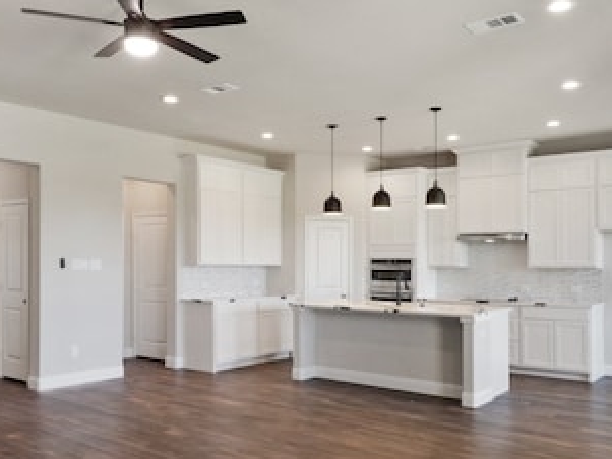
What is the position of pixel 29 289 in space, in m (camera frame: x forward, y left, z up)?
(6.54, 2.97, -0.65)

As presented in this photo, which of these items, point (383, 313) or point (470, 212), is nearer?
point (383, 313)

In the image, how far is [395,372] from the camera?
6.50 meters

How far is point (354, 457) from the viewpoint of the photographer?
4238 mm

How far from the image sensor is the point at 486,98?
5.94 meters

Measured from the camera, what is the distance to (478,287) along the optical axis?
28.2 ft

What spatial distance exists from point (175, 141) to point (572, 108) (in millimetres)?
4552

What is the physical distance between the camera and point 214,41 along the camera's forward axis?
4397mm

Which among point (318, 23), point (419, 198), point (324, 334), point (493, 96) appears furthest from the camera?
point (419, 198)

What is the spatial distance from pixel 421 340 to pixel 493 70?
272 cm

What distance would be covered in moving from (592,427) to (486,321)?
132cm

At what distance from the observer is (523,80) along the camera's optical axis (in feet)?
17.6

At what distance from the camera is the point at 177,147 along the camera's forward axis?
7.90 metres

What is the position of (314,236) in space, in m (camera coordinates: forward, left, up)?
(8.94, -0.10, -0.11)

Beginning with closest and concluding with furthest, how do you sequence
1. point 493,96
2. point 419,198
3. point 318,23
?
point 318,23, point 493,96, point 419,198

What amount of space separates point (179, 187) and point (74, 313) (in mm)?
2128

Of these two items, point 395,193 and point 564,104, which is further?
point 395,193

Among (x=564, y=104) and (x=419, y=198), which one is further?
(x=419, y=198)

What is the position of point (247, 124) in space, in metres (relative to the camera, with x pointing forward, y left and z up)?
(7.09, 0.68, 1.18)

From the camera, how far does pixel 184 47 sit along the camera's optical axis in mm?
3602

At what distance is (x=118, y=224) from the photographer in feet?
23.4

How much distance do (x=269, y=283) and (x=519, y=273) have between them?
3.46 meters

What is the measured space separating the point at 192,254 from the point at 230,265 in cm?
67
